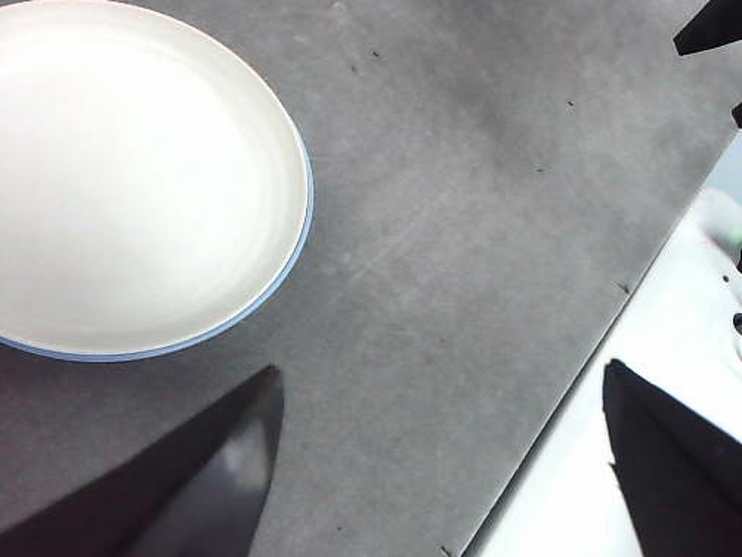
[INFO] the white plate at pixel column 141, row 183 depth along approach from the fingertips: 23.6 cm
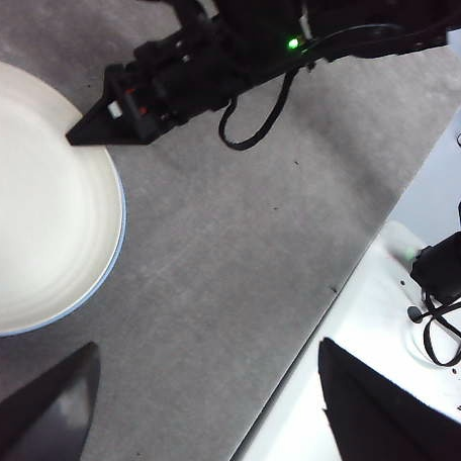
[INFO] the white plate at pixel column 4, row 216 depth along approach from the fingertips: 21.0 cm
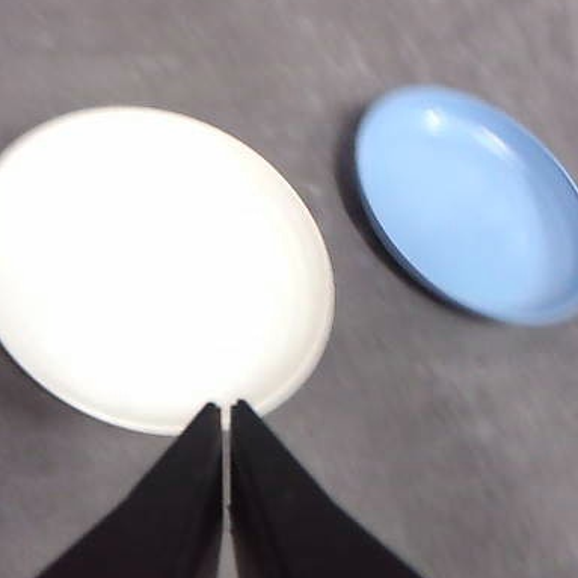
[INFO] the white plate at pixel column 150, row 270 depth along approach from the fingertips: 26.1 cm
